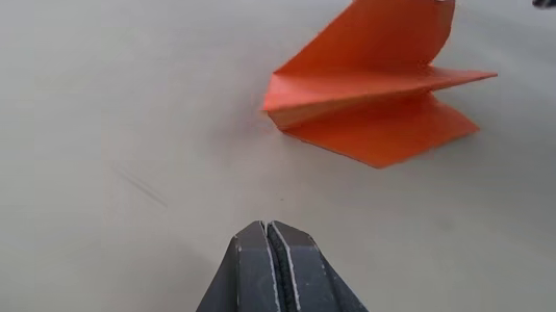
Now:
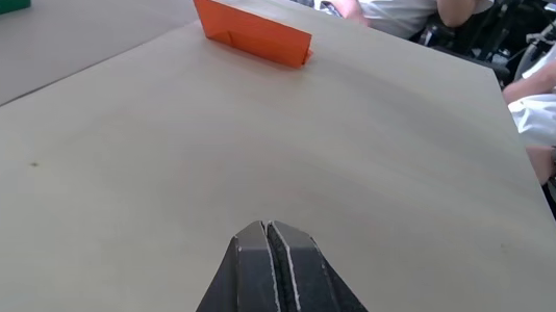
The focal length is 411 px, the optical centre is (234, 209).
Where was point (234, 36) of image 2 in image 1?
out of view
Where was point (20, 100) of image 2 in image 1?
out of view
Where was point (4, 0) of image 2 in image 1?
out of view
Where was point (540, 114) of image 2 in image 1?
out of view
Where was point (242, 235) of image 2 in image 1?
on the gripper
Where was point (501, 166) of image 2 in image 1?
out of view
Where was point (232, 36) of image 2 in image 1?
out of view
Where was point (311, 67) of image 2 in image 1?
out of view
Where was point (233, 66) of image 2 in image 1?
out of view
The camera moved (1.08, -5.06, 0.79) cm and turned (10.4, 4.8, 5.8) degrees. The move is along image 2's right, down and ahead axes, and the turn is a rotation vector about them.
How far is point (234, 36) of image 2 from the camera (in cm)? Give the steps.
Match in image 1: out of view, so can't triangulate
Depth by eye ~ 39.1 cm
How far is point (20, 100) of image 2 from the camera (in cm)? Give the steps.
Match in image 1: out of view, so can't triangulate
Depth by eye ~ 25.3 cm
